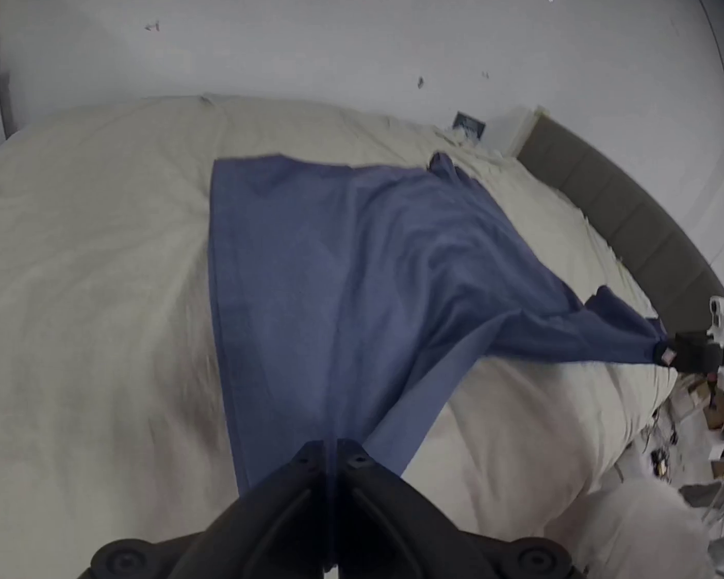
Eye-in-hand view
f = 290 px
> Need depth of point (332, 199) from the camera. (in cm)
About 38.3 centimeters.
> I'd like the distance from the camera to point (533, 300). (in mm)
About 397 millimeters.
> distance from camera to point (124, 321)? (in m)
About 0.190 meters.
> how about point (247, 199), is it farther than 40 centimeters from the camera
No.
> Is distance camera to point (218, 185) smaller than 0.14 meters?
No.
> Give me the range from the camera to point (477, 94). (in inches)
About 41.7 inches.
